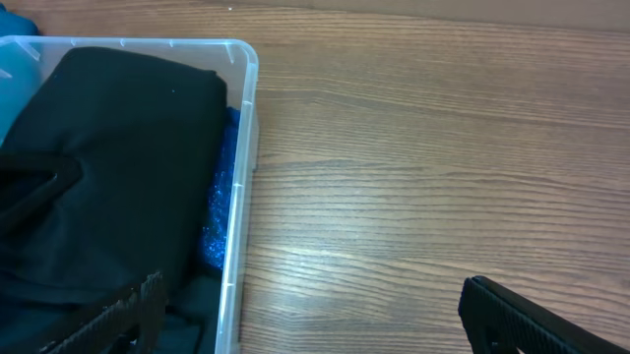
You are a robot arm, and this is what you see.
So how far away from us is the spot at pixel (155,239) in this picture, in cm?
27.3 cm

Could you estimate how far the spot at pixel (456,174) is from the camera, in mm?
418 mm

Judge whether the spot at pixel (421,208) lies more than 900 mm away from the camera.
no

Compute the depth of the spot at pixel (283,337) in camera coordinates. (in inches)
14.0 in

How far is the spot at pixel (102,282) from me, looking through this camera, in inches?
9.9 in

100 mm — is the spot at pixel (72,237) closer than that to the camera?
no

